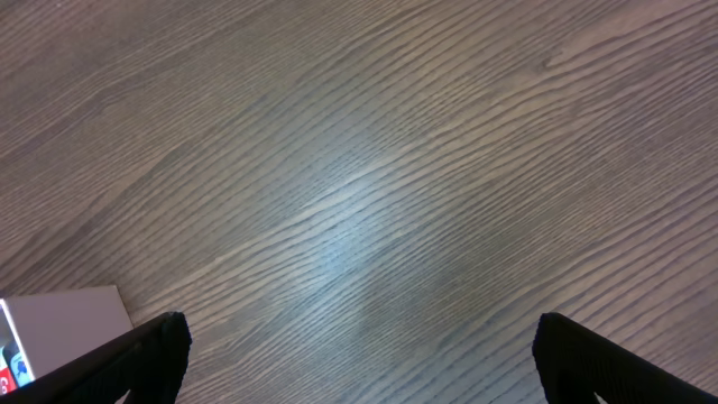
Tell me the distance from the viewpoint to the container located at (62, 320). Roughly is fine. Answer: 28 centimeters
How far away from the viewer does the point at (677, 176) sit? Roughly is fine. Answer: 32 centimeters
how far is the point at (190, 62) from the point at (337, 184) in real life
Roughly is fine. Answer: 20 centimeters
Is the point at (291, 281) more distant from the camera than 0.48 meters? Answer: nope
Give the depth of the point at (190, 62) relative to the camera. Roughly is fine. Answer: 38 centimeters
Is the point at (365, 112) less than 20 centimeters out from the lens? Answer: nope
